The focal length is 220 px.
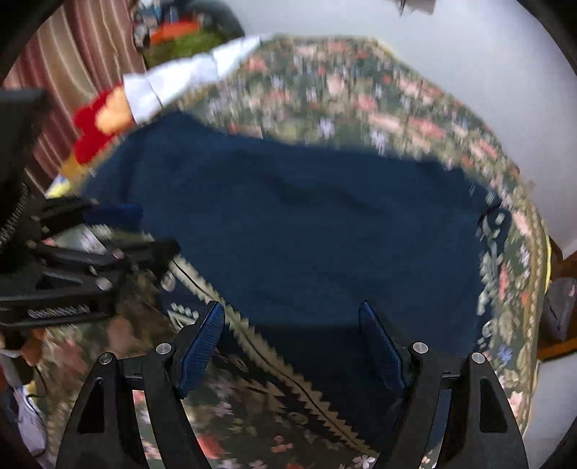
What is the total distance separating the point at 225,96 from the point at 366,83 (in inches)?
11.49

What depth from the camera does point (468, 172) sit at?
209 mm

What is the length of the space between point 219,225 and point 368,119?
0.755 ft

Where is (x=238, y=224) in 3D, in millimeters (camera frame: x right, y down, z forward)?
(-35, -13, 146)

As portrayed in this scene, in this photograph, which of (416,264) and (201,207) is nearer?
(416,264)

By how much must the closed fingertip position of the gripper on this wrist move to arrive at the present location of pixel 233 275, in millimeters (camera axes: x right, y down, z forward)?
(-36, -17, 2)

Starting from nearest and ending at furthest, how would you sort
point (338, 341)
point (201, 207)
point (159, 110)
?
1. point (338, 341)
2. point (201, 207)
3. point (159, 110)

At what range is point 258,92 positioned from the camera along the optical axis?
34.7cm

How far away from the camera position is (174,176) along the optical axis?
0.185m

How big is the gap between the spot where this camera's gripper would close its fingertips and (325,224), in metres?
0.054

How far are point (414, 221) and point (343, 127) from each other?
0.493ft

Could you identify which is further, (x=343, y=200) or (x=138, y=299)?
(x=138, y=299)

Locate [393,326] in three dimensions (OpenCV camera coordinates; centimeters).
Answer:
(4.3, 3.5, 8.1)

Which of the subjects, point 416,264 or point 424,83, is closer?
point 416,264

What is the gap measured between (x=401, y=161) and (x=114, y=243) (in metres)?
0.214

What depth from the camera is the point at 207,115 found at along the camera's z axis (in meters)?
0.295

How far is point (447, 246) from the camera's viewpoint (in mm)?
127

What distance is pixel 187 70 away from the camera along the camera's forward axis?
39.3cm

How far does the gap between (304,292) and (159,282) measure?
10.1 centimetres

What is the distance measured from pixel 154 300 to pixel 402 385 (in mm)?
219

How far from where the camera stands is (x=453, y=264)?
12.1 centimetres

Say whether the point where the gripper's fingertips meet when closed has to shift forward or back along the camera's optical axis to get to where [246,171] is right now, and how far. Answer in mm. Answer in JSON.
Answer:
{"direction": "forward", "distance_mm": 36}

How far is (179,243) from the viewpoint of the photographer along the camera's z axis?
146 mm

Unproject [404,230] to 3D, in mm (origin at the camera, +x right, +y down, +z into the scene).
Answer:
(76, -8, 135)

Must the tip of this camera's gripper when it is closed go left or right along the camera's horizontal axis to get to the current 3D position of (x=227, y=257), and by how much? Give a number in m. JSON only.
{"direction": "left", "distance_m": 0.042}

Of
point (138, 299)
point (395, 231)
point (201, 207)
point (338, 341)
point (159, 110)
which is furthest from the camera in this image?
point (159, 110)

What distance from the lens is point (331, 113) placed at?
288 millimetres
